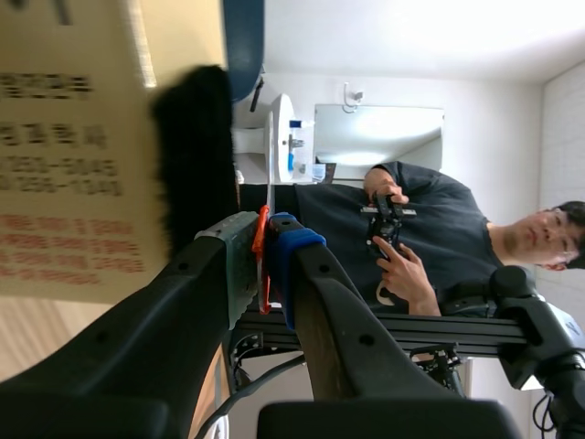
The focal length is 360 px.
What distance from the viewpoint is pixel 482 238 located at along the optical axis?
1.020 metres

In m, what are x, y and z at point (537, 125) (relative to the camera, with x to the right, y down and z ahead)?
(1.611, -0.615, 2.374)

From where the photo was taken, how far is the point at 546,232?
3.061 ft

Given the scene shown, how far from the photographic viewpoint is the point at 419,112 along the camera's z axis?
2507 mm

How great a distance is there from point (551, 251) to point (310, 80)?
201.7 cm

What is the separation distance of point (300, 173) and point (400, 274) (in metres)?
1.787

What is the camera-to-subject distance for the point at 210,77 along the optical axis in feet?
0.500

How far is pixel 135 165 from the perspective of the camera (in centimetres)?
11.9

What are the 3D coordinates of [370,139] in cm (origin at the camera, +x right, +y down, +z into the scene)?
(56.4, -60.5, 278.4)

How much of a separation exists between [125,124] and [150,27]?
3.0 centimetres

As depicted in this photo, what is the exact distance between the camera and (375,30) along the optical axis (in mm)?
1921

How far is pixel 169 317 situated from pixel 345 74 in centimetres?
266.7

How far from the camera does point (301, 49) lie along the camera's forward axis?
2208mm

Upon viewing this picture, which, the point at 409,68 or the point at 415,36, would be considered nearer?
the point at 415,36

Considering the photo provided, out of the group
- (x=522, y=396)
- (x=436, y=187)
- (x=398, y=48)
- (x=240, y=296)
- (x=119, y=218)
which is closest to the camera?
(x=240, y=296)

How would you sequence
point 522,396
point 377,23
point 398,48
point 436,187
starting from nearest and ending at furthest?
point 436,187
point 377,23
point 398,48
point 522,396

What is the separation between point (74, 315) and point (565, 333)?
0.845 m

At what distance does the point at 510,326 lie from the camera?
759 millimetres

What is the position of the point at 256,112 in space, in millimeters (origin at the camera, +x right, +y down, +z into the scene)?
(-288, -729, 2478)

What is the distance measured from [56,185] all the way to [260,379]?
2.248ft

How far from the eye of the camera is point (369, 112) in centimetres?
256.9

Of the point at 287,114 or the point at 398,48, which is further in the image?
the point at 287,114

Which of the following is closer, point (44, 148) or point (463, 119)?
point (44, 148)
